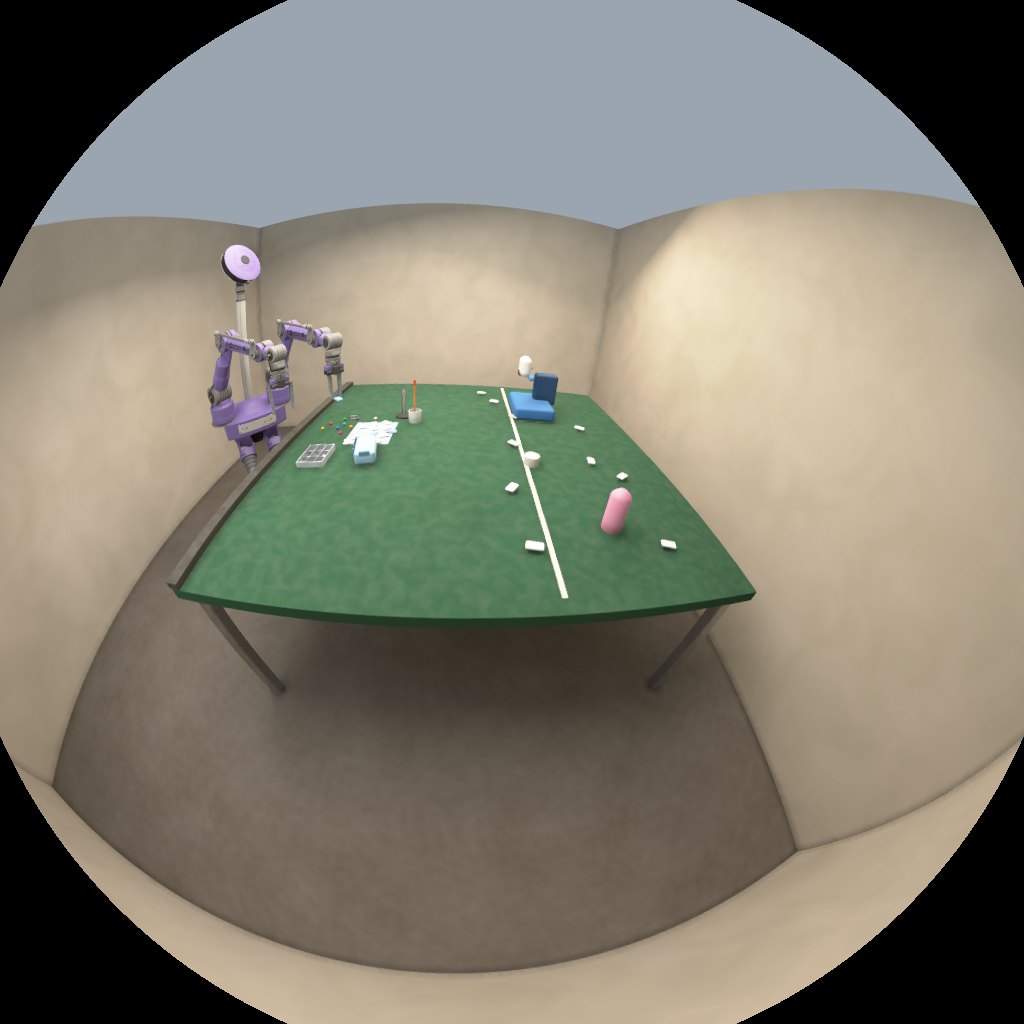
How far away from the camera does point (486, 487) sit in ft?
3.813

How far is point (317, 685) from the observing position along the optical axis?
1130mm

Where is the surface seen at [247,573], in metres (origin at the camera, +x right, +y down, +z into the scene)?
(-0.711, 0.165, 0.701)

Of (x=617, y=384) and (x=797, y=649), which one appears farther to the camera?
(x=617, y=384)

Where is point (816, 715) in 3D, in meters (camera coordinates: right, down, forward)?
(1.207, 0.806, 0.763)

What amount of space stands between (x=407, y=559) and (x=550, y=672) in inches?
35.12

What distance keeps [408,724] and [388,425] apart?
1336 mm

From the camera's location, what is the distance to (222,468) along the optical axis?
2262mm

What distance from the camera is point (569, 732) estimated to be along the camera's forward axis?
3.702 feet

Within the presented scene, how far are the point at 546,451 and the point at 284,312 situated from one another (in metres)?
3.167

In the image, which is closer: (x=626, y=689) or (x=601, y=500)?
(x=601, y=500)

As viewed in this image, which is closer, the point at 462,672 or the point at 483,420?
the point at 462,672

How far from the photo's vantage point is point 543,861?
69.1cm

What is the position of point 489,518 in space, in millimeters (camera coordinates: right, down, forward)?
(-68, 20, 1021)

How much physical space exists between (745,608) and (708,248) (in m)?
2.037

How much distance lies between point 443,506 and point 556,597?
467 millimetres

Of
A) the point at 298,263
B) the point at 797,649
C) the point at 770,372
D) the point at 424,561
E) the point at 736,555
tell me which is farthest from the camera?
the point at 298,263

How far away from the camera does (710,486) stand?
1.631 m

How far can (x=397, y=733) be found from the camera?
1.045 metres

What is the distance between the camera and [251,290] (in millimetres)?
2105

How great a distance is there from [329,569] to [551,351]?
10.019ft

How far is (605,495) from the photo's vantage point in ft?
3.968

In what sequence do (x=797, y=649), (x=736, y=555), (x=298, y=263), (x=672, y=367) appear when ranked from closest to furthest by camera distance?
(x=797, y=649)
(x=736, y=555)
(x=672, y=367)
(x=298, y=263)
